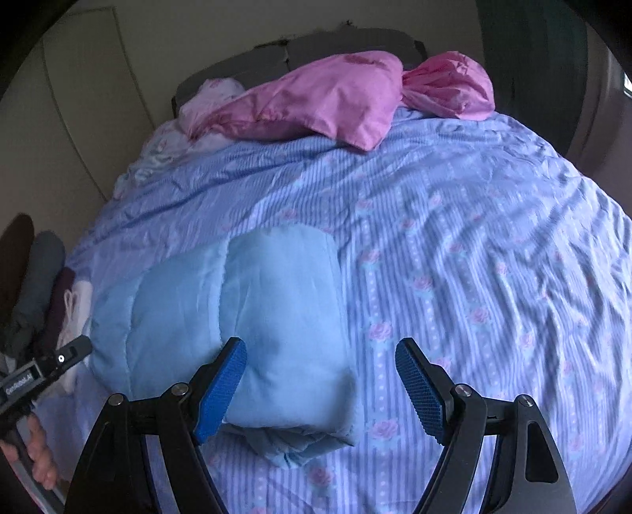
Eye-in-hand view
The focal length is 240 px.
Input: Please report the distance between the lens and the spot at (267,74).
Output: roughly 1176 mm
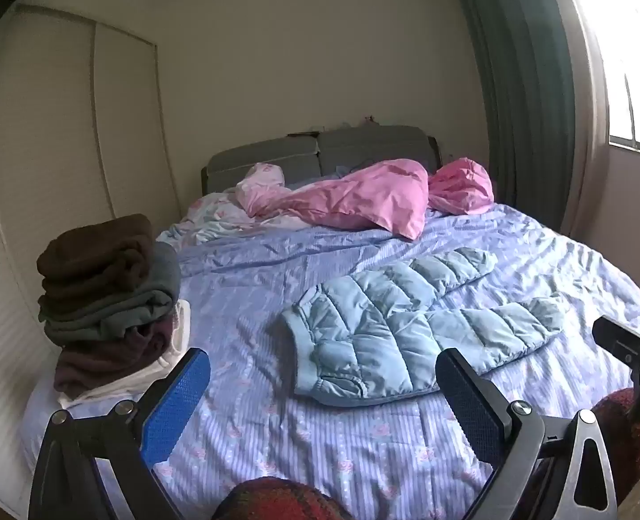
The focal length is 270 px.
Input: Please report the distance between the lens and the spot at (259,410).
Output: roughly 344 mm
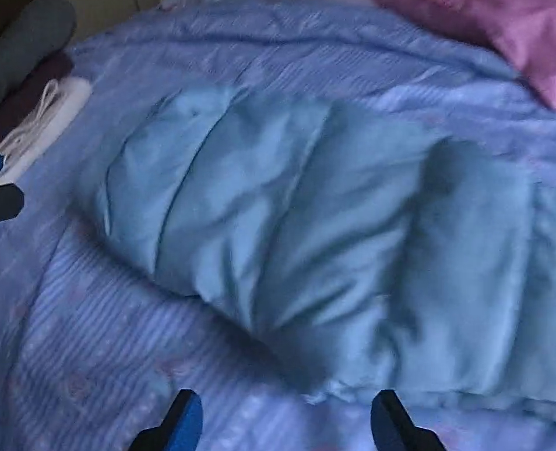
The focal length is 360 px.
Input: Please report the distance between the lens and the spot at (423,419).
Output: roughly 155 mm
